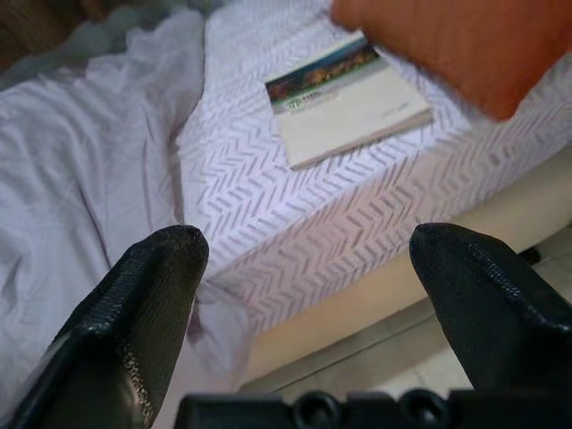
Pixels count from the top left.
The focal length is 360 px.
Given 20 cm, is the spot at (x=297, y=187) nearer the camera than that? (Y/N) -> N.
Given 90 cm, is the spot at (x=371, y=144) nearer the camera than that? (Y/N) -> Y.
Given 93 cm, is the spot at (x=220, y=96) nearer the camera than that? (Y/N) -> Y.
Given 20 cm, is the spot at (x=405, y=117) nearer the camera than that? (Y/N) -> N.
Given 130 cm, is the spot at (x=88, y=120) nearer the camera than that? (Y/N) -> Y.
Given 100 cm, is the spot at (x=308, y=32) nearer the camera than that? (Y/N) -> Y.
Guess how far the spot at (x=492, y=266) is from the lens. (Unit: cm) Tell me briefly. -> About 7.1 cm.
